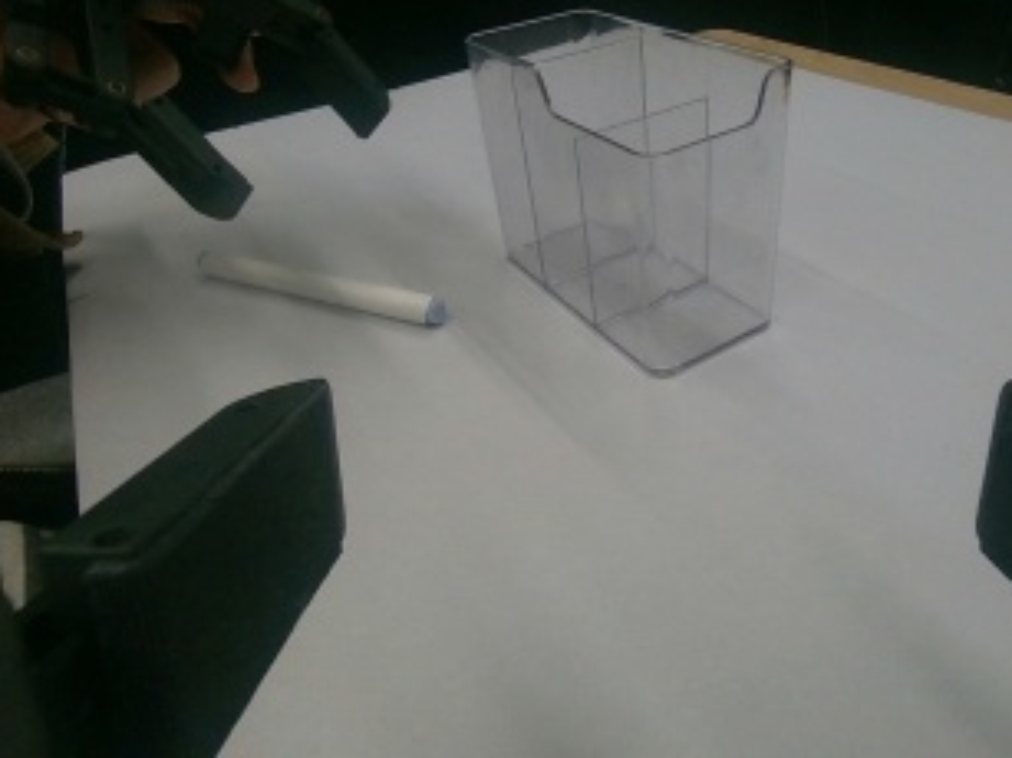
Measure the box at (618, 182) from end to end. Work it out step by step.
True size: about 12.8 cm
Edge pixels: (606, 336), (632, 21)
Apparent size = sqrt((632 - 606)^2 + (336 - 21)^2) = 316 px
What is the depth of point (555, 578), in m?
0.200
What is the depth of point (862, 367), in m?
0.262
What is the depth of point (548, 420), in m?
0.253
